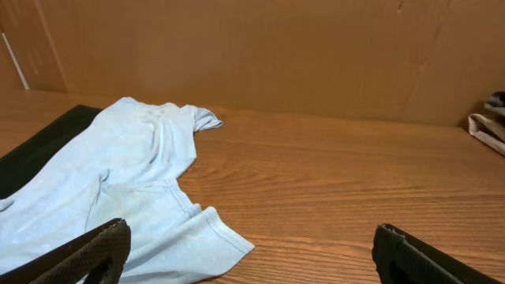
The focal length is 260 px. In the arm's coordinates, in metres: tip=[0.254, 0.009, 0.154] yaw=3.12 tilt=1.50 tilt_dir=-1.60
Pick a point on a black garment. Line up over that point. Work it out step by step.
Black garment: at (25, 160)
Where the gripper would land: below the picture
Gap right in the picture ~ -0.310 m
Gap up in the picture ~ 0.235 m
Picture right, in the arm's axes = (cos(yaw), sin(yaw)) = (cos(3.12), sin(3.12)) = (-1.000, 0.022)
Picture up, in the arm's axes = (-sin(yaw), cos(yaw)) = (-0.022, -1.000)
Move = gap right * picture right + gap up * picture up = -0.310 * (-1.000, 0.022) + 0.235 * (-0.022, -1.000) = (0.305, -0.242) m
Target = tip + move = (0.254, 0.009) + (0.305, -0.242) = (0.559, -0.233) m
Length of the move = sqrt(0.305**2 + (-0.242)**2) = 0.389 m
Lined up to begin with (within 0.02 m)? 0.389 >= 0.02, so no
